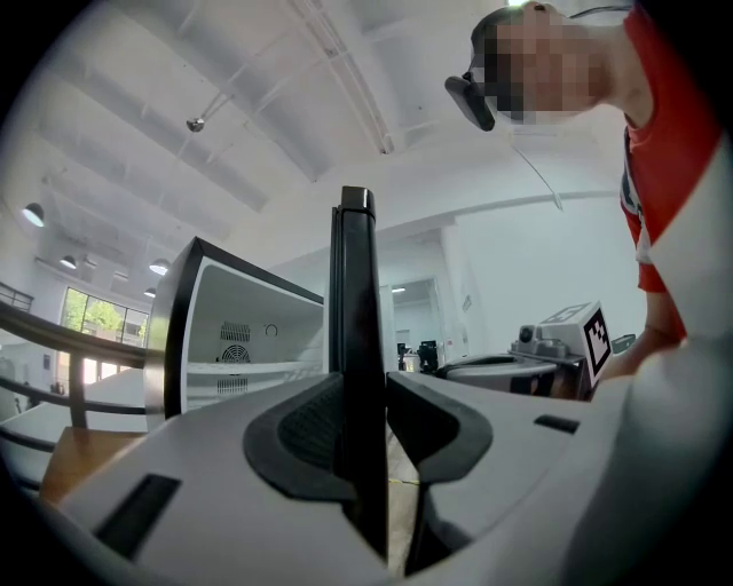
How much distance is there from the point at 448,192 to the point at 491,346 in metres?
1.45

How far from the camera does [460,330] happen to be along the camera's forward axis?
82.83 inches

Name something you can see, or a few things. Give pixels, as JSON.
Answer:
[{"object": "fridge door", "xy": [353, 342]}, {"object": "shelf", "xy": [247, 370]}]

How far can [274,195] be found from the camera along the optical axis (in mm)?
2934

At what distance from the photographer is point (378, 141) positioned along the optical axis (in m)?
1.84

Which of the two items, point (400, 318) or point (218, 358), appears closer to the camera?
point (218, 358)

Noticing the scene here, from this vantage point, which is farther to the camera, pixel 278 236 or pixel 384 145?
pixel 278 236

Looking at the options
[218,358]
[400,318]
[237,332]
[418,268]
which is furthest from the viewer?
[400,318]

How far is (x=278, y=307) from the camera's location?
1.335 feet

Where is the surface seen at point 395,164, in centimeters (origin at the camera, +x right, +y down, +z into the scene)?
(37.4, -161.7, 188.8)

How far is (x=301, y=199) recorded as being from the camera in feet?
8.24

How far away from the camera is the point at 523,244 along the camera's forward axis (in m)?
1.14

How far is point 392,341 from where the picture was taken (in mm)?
3379

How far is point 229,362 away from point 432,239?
394.2 cm

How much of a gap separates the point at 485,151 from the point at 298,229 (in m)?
2.59

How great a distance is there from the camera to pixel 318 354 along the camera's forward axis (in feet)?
1.66

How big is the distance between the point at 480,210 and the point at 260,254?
3064mm

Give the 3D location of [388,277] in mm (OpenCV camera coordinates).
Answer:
(508, -312, 3848)
